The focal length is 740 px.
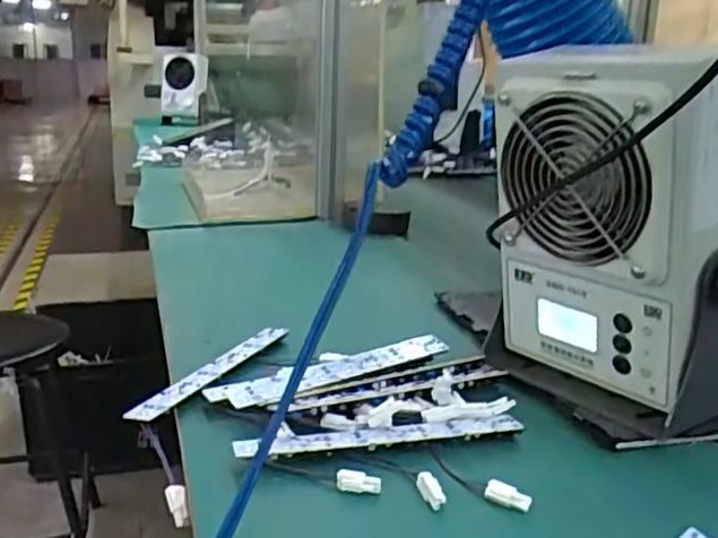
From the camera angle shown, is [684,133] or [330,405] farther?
[330,405]

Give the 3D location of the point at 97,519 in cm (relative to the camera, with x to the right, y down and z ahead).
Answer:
(-62.9, 60.4, 174.0)

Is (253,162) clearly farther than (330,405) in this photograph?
Yes

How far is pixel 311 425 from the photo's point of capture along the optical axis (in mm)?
499

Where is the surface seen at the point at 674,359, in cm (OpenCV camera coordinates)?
(21.4, 6.2, 51.3)

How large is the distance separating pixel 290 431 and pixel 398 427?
0.07 metres

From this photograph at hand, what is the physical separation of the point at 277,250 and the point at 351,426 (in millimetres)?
709

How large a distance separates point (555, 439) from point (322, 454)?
6.53 inches

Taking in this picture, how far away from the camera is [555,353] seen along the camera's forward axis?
59.9 cm

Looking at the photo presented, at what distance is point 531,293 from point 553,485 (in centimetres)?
17.6

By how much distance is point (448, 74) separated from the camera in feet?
0.91

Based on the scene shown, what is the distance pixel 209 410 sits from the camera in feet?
1.78

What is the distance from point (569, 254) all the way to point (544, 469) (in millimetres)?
158

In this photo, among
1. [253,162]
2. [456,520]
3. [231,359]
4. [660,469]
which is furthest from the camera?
[253,162]

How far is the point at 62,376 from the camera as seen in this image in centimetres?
180.1

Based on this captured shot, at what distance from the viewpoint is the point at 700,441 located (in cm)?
52.2

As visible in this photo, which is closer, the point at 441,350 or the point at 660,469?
the point at 660,469

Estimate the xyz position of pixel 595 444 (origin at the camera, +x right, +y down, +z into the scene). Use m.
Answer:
(0.161, 0.120, 0.513)

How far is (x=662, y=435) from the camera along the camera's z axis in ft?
1.69

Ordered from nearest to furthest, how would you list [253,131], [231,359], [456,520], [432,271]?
1. [456,520]
2. [231,359]
3. [432,271]
4. [253,131]

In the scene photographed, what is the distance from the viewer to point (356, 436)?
1.623 feet

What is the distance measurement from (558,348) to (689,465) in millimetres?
137

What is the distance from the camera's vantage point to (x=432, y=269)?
1.11 metres
